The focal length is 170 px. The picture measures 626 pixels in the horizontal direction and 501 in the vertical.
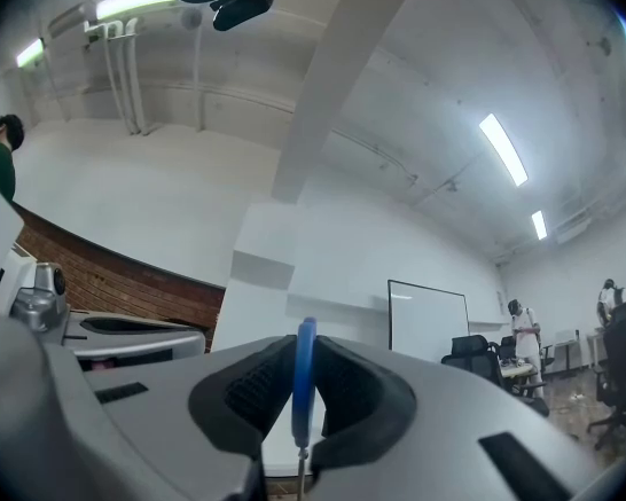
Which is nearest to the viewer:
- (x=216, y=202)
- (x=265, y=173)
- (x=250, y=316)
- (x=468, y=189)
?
(x=250, y=316)

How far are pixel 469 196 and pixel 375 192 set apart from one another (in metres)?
1.702

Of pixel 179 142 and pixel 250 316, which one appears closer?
pixel 250 316

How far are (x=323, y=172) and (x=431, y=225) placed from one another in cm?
190.8

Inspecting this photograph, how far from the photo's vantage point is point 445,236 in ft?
8.201

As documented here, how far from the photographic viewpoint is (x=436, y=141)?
5.373 ft

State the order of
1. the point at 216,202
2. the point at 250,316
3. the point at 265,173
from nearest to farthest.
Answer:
the point at 250,316, the point at 216,202, the point at 265,173

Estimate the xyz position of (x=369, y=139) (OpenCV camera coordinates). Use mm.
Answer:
(684, -1339, 1820)

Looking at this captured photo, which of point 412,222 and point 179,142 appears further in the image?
point 412,222

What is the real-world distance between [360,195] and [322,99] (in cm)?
145.1

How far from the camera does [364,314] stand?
1.499 m

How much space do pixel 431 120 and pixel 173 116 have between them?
9.816ft

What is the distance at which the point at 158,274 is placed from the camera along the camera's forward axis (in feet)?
3.378

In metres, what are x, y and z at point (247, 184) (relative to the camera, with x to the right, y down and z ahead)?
(-0.617, -0.625, 1.504)

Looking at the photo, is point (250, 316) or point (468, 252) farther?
point (468, 252)

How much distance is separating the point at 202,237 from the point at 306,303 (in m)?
0.951

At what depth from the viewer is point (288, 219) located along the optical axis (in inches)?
48.75

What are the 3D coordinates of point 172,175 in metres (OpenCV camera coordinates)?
(-1.284, -0.684, 1.251)

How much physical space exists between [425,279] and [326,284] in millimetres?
1353

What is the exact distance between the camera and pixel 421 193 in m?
2.111

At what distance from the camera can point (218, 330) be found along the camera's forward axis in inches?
35.73

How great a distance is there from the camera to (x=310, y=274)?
4.306 ft

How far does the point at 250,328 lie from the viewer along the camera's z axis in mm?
982
